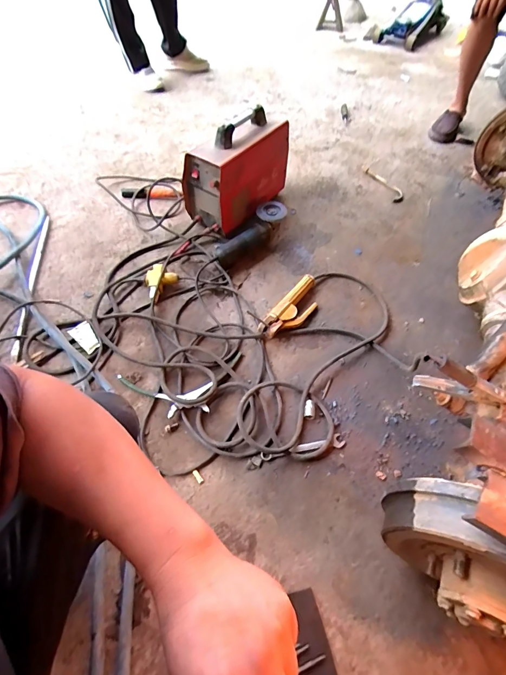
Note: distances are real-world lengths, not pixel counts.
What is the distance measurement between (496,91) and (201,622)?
2244mm

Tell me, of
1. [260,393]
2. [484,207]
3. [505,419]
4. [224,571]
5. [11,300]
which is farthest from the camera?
[484,207]

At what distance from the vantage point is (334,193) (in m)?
1.27

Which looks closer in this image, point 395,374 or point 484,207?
point 395,374

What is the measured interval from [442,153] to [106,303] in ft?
4.62

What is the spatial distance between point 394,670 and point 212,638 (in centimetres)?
56.3

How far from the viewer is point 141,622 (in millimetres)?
600

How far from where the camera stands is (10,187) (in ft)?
4.09

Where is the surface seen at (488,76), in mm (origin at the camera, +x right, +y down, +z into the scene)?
(1186, -1311, 1765)

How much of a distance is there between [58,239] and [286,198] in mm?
779

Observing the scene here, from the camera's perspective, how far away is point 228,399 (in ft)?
2.76

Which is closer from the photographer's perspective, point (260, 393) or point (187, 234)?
point (260, 393)

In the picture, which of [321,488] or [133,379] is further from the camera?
[133,379]

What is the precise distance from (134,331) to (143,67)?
1440 mm

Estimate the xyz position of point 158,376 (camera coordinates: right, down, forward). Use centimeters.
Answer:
(-23.4, 9.6, 87.1)

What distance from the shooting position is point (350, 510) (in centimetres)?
71.2

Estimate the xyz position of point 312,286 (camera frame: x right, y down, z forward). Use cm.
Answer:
(17.4, -14.9, 102.2)

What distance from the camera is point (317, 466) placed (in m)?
0.76

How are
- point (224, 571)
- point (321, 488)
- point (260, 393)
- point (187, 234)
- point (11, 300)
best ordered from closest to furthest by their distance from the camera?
point (224, 571), point (321, 488), point (260, 393), point (11, 300), point (187, 234)

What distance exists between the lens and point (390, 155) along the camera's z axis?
1392mm

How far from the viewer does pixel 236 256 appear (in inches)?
41.36

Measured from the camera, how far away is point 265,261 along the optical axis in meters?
1.10

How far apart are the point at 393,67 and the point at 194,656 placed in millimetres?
2334
